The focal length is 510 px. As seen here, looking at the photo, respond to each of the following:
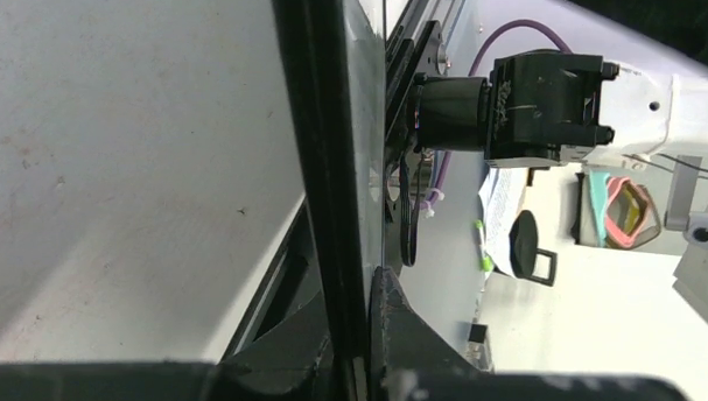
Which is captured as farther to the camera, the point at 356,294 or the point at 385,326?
the point at 385,326

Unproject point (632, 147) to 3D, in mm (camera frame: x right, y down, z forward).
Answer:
(203, -39, 355)

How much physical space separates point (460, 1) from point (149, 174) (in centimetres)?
47.7

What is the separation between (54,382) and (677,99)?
0.40 m

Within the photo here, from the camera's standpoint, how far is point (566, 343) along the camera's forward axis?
6.994 feet

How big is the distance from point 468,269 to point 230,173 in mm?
562

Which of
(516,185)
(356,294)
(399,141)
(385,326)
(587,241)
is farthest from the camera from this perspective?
(587,241)

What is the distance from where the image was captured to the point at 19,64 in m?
0.14

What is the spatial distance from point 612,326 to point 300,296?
2.25 m

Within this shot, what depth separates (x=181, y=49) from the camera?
197 millimetres

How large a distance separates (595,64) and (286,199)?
0.24 metres

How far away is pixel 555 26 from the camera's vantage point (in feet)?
2.12

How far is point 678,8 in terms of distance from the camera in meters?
0.11

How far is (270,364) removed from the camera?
0.08 m

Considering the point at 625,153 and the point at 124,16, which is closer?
the point at 124,16

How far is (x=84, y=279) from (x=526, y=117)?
11.68 inches

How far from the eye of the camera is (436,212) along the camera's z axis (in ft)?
1.81

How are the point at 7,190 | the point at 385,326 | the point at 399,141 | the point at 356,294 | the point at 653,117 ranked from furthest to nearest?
1. the point at 399,141
2. the point at 653,117
3. the point at 7,190
4. the point at 385,326
5. the point at 356,294

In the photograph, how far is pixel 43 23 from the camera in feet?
0.49

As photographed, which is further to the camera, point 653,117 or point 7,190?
point 653,117

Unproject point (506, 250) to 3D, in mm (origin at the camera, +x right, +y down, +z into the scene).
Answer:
(300, 97, 969)

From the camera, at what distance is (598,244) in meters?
2.50

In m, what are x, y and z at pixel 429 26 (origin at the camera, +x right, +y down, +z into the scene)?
(0.071, -0.161, 0.467)
